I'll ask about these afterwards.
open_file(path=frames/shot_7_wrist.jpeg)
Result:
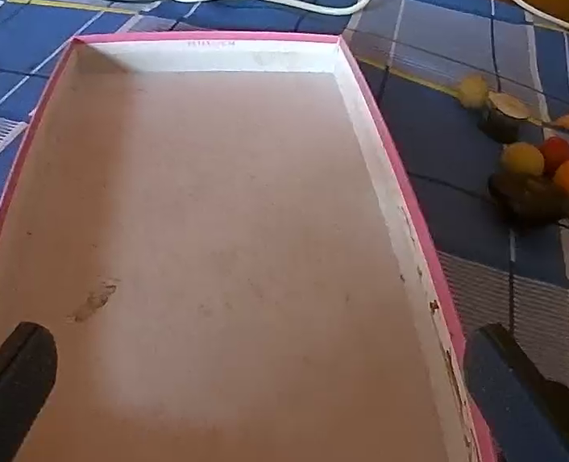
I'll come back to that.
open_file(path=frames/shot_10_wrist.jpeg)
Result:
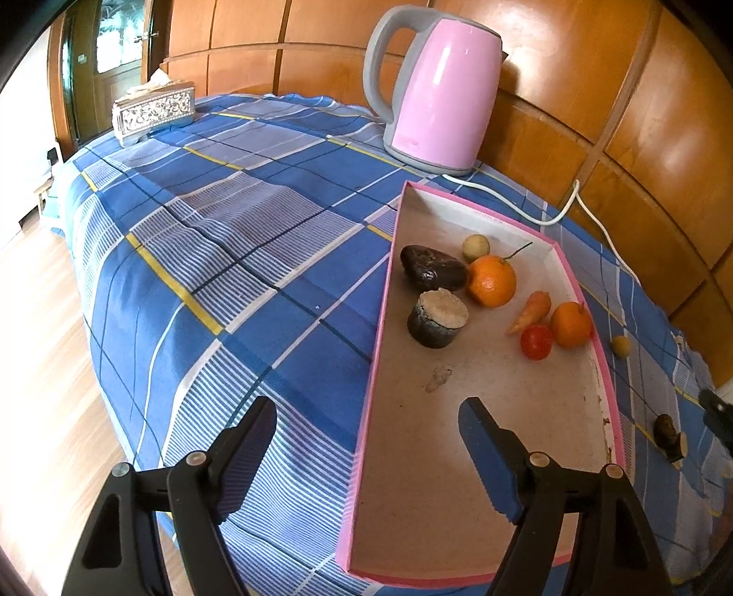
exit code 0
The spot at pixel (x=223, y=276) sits 185 millimeters from the camera.
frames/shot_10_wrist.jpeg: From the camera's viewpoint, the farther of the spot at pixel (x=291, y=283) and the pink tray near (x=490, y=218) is the pink tray near (x=490, y=218).
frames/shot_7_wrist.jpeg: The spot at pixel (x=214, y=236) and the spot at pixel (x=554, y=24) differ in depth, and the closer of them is the spot at pixel (x=214, y=236).
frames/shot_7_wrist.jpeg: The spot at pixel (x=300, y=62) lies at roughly 333 millimeters from the camera.
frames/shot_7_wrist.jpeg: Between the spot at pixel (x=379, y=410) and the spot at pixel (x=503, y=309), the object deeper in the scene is the spot at pixel (x=503, y=309).
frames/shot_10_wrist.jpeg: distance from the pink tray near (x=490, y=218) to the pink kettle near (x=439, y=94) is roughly 187 millimeters
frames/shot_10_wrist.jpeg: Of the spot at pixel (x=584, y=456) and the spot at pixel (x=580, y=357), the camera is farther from the spot at pixel (x=580, y=357).
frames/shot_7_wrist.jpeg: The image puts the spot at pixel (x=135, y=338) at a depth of 200 millimeters.
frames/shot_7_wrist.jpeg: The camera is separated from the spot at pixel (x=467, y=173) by 298 millimeters.
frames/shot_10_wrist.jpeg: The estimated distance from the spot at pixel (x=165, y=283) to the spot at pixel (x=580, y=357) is 344 millimeters.
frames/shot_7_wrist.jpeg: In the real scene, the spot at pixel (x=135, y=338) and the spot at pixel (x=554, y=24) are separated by 498 millimeters, point to point.
